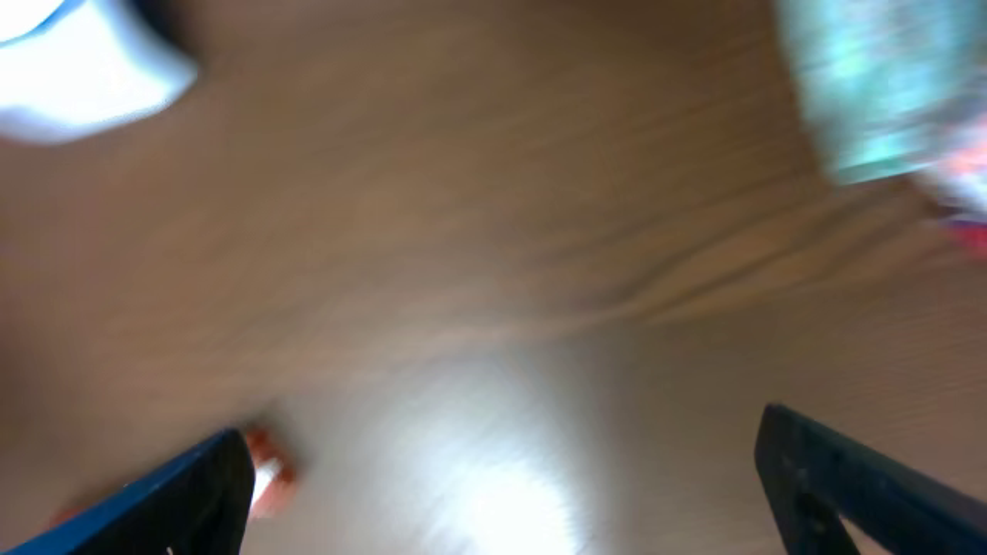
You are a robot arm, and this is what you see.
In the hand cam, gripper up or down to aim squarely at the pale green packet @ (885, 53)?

up

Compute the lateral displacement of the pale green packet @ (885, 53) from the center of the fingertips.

0.192 m right

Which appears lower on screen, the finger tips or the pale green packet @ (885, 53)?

the finger tips

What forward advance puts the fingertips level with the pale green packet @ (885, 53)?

about 0.194 m

